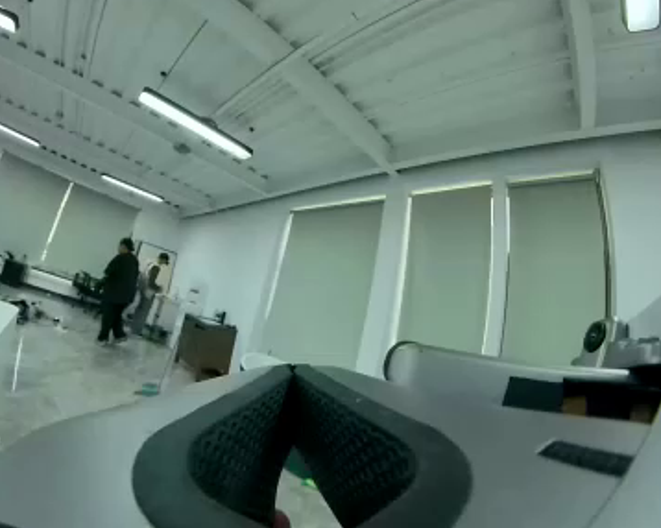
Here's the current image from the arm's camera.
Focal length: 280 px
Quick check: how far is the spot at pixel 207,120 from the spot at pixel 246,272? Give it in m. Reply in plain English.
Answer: The actual distance between the spot at pixel 207,120 and the spot at pixel 246,272 is close to 2.38 meters.
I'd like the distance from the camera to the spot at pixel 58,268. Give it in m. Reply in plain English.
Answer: The spot at pixel 58,268 lies at roughly 4.01 meters from the camera.
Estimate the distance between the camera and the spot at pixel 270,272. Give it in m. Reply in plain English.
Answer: The distance from the camera to the spot at pixel 270,272 is 3.77 meters.
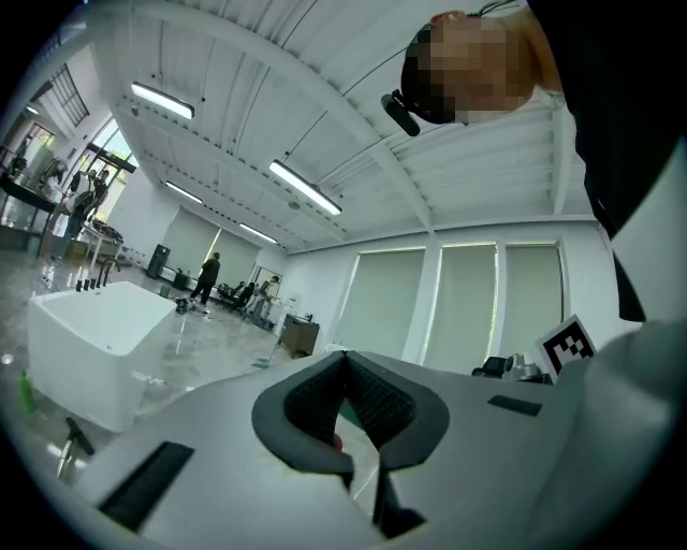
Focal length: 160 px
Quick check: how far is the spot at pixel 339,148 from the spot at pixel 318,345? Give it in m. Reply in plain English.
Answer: The actual distance between the spot at pixel 339,148 and the spot at pixel 318,345 is close to 3.50 meters.
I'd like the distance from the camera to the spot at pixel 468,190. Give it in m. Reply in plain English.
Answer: The spot at pixel 468,190 lies at roughly 1.61 meters from the camera.
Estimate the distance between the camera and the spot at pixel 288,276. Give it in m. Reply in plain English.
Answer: The distance from the camera to the spot at pixel 288,276 is 5.46 meters.
